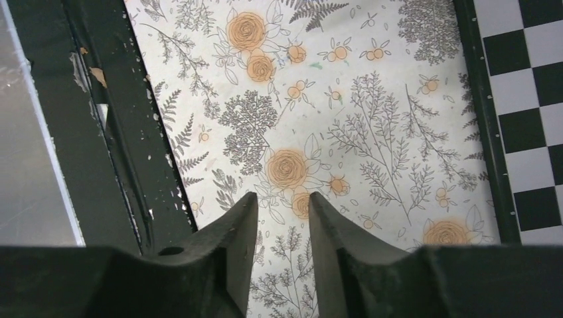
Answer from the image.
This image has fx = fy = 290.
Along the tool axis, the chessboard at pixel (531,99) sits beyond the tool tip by 12.3 cm.
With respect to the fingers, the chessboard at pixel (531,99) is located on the right.
